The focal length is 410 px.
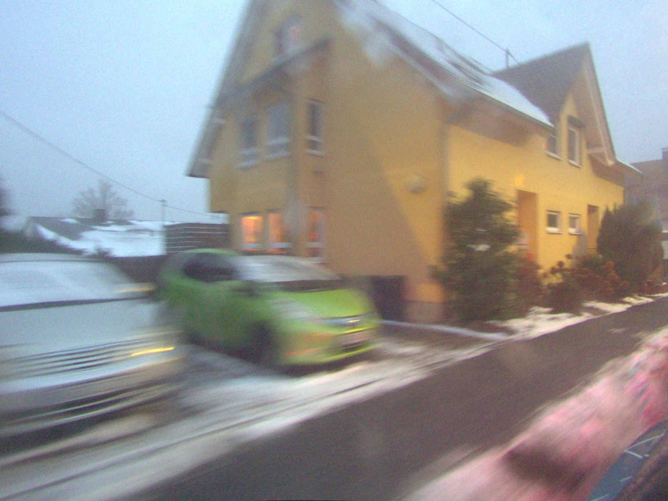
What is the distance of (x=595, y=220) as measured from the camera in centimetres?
1655

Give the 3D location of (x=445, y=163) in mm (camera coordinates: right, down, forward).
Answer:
(2244, -1707, 8575)

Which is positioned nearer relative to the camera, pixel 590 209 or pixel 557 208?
pixel 557 208

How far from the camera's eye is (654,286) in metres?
15.4

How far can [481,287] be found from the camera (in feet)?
25.4

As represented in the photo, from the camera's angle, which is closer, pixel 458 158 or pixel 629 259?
pixel 458 158

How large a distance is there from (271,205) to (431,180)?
14.9ft

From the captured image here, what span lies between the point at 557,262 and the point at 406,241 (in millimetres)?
6399

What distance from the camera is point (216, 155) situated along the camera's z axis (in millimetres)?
15237

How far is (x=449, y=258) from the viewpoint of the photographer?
8.47 meters

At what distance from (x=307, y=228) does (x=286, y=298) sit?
583 cm

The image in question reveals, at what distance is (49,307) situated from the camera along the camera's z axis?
11.4ft

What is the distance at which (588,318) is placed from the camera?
30.6 ft

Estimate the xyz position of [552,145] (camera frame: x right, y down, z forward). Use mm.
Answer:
(6718, -3109, 13264)

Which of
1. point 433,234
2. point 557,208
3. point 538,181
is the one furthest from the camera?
point 557,208

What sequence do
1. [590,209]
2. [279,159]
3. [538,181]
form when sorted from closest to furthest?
[279,159] < [538,181] < [590,209]

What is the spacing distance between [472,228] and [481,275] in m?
0.88

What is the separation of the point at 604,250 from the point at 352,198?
9.46 meters

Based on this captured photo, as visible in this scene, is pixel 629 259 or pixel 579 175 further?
pixel 579 175

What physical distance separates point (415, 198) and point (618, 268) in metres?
7.57

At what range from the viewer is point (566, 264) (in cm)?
1225

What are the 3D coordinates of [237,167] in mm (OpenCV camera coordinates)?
(-2943, -2431, 12438)

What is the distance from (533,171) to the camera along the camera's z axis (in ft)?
38.8
